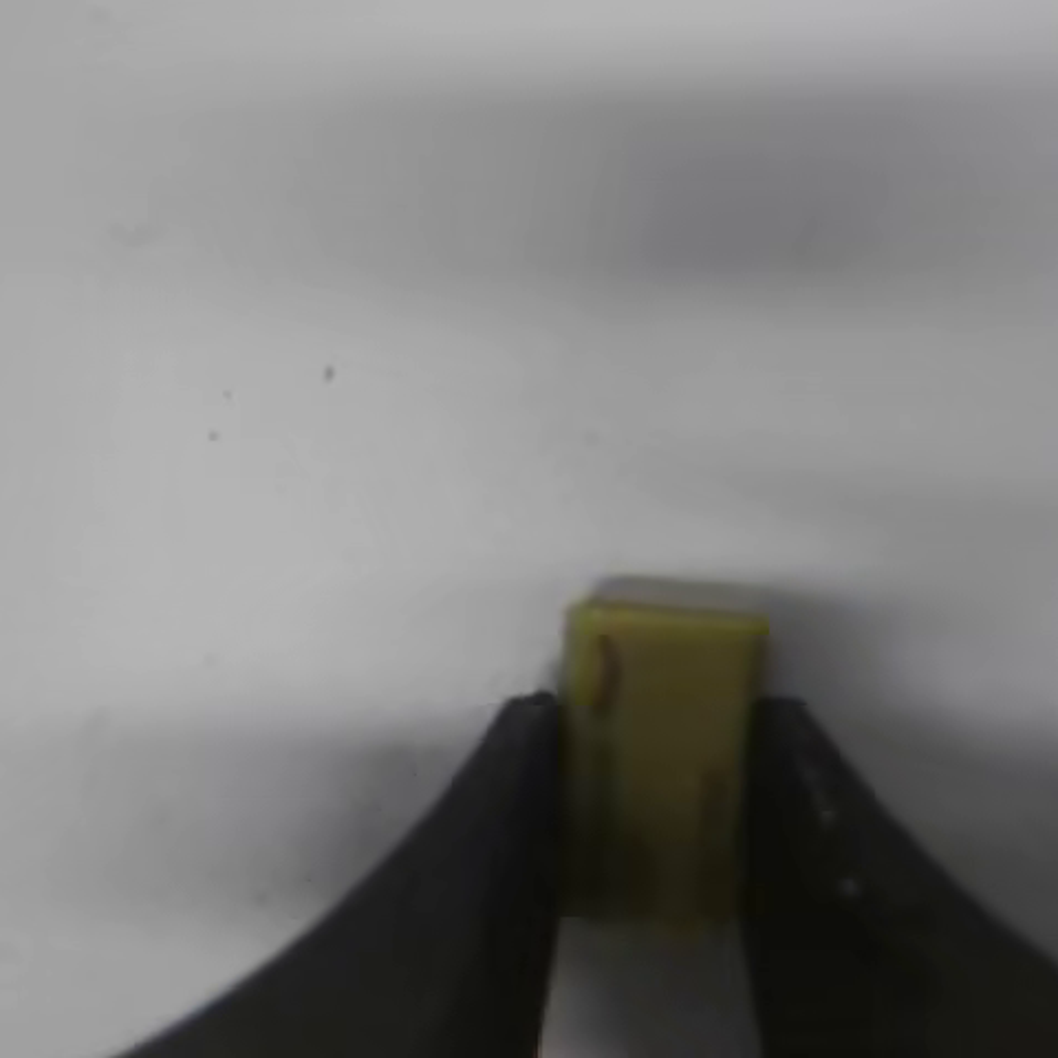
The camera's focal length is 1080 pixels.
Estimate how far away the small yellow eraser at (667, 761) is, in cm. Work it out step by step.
True size ~ 1.8 cm
Opposite edges: (567, 749), (742, 770)
Apparent size = sqrt((742 - 567)**2 + (770 - 749)**2) = 176 px
Distance = focal length * true size / apparent size = 1080 * 1.8 / 176 = 11.0 cm
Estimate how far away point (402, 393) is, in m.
0.13
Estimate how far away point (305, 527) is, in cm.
13.2
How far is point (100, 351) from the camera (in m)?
0.14
